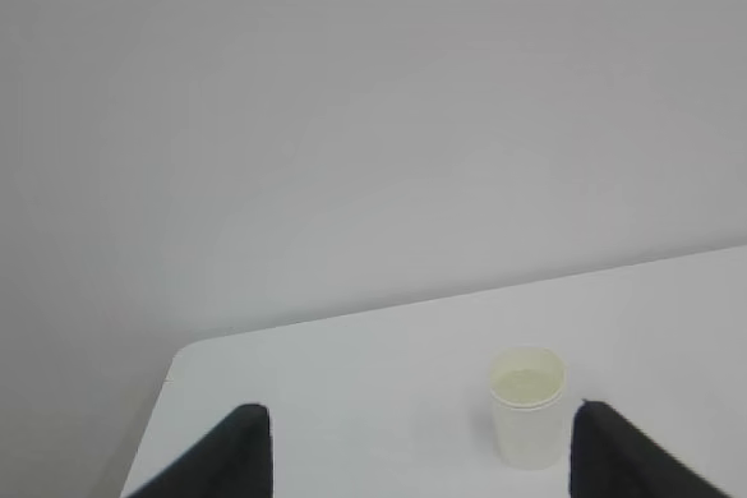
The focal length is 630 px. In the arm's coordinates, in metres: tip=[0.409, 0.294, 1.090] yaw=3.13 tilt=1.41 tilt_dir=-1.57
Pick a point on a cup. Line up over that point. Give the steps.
Cup: at (529, 376)
Where the gripper would land: below the image
Offset right in the image ≈ 0.076 m
Offset up in the image ≈ 0.347 m
Image right, in the arm's axes = (cos(yaw), sin(yaw)) = (cos(3.13), sin(3.13)) = (-1.000, 0.012)
Image up, in the arm's axes = (-sin(yaw), cos(yaw)) = (-0.012, -1.000)
Move = offset right · image right + offset up · image up = 0.076 · (-1.000, 0.012) + 0.347 · (-0.012, -1.000) = (-0.080, -0.346) m
Goal = tip + move = (0.409, 0.294) + (-0.080, -0.346) = (0.329, -0.052) m
Length of the move = √((-0.080)² + (-0.346)²) = 0.355 m
Lined up before the move (within 0.02 m)? 0.355 ≥ 0.02, so no
